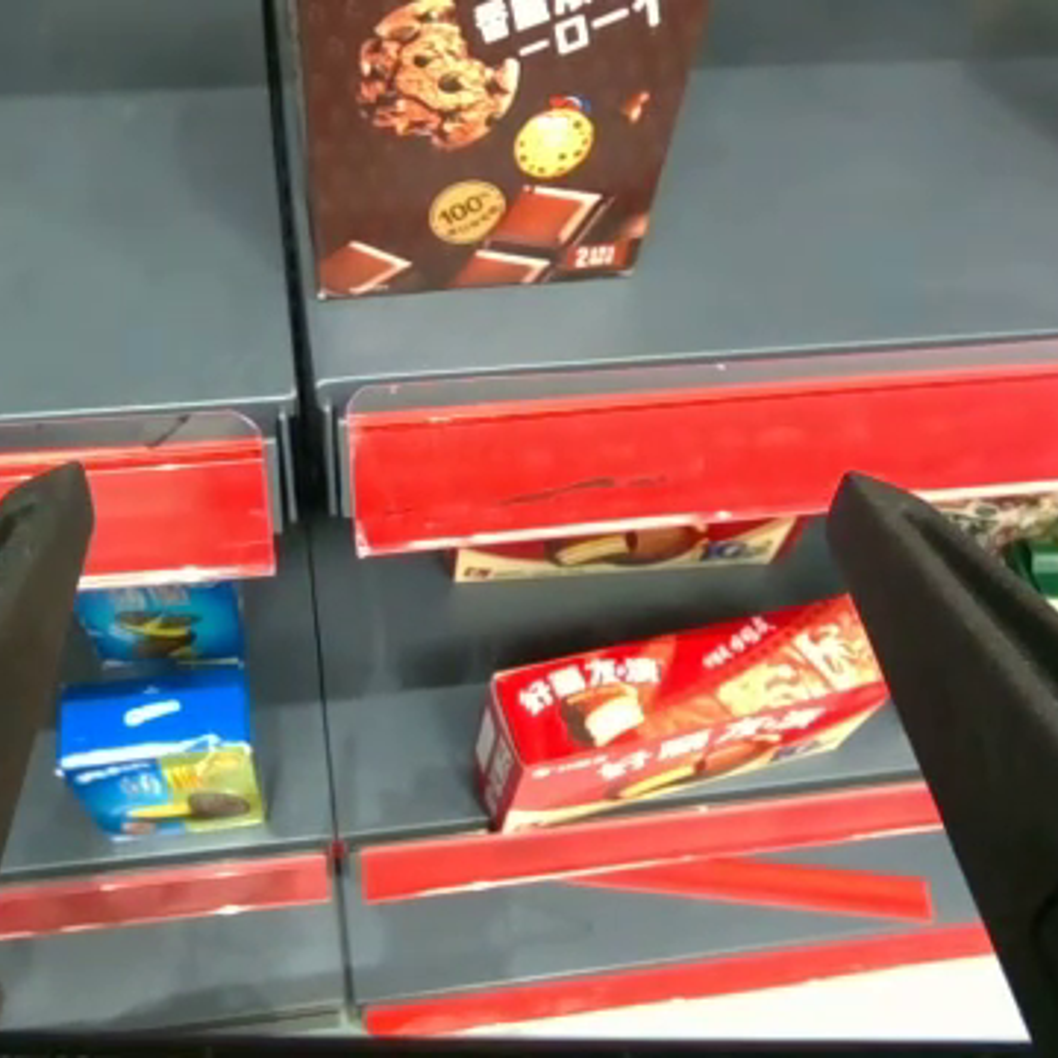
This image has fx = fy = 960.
1. Relative to the cookie box at column 151, row 733, tell me if the cracker box at column 642, row 718 is right or left in the image.
[A] left [B] right
B
2. Is the cookie box at column 151, row 733 narrow enough for a 2 inches grip?
[A] No [B] Yes
A
